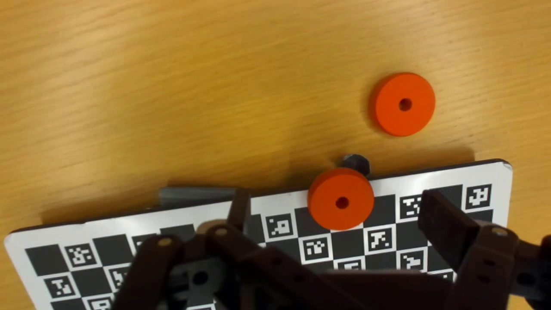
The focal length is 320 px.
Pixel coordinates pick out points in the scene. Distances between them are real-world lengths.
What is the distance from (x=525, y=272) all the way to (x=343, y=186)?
3.26 inches

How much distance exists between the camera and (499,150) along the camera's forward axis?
205mm

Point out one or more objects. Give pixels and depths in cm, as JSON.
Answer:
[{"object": "dark knob", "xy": [357, 162], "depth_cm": 19.0}, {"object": "orange disc", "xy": [340, 190], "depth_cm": 17.2}, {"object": "checkered board", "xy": [137, 221], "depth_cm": 18.4}, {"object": "table", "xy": [129, 108], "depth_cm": 18.7}]

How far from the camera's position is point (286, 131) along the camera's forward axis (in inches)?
7.68

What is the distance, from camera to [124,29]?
0.18 metres

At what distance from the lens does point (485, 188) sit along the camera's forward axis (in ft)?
0.62

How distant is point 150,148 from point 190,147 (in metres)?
0.02

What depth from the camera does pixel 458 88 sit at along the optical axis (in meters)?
0.19

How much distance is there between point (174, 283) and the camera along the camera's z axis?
10.1 cm

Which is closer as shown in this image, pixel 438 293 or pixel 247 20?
pixel 438 293

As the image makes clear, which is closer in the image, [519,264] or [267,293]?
[267,293]

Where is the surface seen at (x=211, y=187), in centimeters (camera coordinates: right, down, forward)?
(-4.2, 2.0, 20.2)

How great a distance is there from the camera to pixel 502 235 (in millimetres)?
113

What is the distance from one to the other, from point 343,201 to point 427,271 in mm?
83

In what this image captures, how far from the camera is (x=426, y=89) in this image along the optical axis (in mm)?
183

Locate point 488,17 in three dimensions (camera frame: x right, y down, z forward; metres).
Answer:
(0.123, -0.081, 0.183)

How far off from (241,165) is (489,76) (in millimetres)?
161

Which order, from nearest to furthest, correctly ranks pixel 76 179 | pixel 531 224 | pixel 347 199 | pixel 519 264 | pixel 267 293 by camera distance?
pixel 267 293
pixel 519 264
pixel 347 199
pixel 76 179
pixel 531 224
